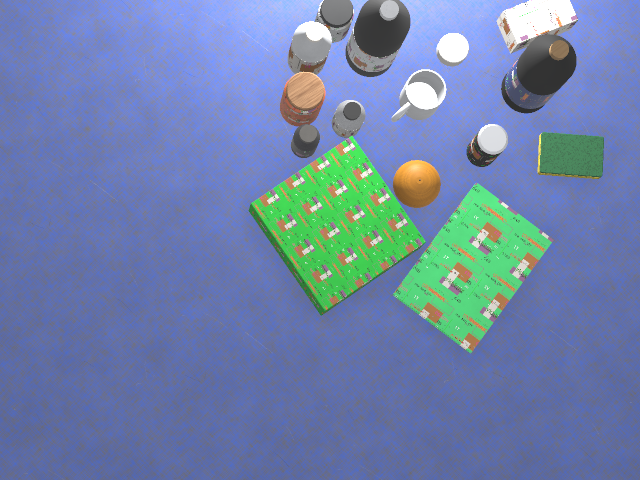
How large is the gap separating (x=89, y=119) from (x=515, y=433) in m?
0.925

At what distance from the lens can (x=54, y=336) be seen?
3.418m

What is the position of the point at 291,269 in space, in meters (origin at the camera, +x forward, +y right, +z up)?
(3.435, -0.049, -0.051)

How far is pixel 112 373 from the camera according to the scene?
134.53 inches

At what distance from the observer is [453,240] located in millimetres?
3480

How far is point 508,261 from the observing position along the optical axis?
11.425 ft

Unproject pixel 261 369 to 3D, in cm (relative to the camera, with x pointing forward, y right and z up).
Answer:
(343.8, -10.1, -22.4)

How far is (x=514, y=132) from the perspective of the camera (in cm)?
353.1

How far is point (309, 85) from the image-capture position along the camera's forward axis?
3364 mm

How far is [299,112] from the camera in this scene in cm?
337.7

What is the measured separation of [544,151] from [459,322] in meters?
0.340

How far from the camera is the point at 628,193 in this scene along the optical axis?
353.2cm

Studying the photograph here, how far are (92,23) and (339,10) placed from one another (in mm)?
443

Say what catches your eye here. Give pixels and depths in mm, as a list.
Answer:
- sponge (570, 155): 3506 mm

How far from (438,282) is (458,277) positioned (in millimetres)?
37
